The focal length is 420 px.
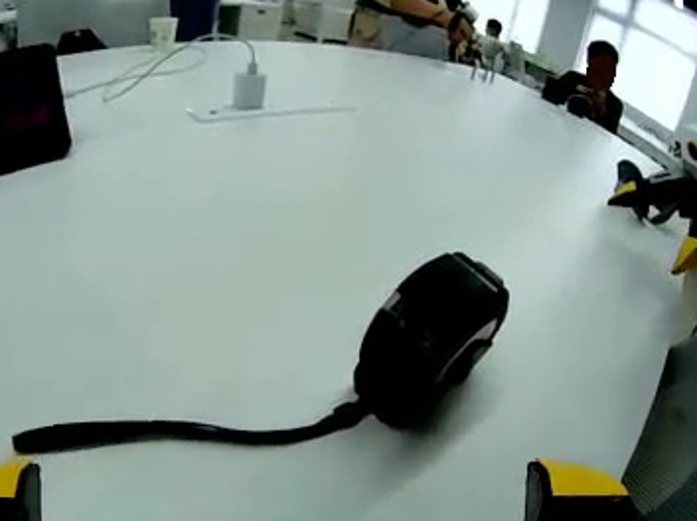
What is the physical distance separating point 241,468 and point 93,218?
0.245m

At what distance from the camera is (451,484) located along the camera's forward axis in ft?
0.654

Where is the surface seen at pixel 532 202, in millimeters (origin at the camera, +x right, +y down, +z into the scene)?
(262, -83, 549)

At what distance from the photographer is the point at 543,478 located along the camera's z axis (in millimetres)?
90

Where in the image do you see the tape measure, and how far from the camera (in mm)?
(433, 344), 183 mm

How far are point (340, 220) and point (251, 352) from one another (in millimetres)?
178

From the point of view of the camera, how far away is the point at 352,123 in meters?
0.619

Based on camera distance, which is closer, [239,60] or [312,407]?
[312,407]

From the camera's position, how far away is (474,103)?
1006 mm

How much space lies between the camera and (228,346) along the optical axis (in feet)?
0.778

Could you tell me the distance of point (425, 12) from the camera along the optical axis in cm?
132.5

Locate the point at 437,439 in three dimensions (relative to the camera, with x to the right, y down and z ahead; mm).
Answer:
(53, 102, 222)

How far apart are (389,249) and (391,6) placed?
1.384m

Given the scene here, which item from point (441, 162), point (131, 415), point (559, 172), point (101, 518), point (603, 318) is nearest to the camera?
point (101, 518)

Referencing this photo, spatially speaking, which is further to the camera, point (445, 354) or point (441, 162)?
point (441, 162)

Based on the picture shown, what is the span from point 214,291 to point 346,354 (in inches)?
3.86

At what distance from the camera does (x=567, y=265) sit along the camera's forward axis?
43.5 cm

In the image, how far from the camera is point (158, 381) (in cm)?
20.4
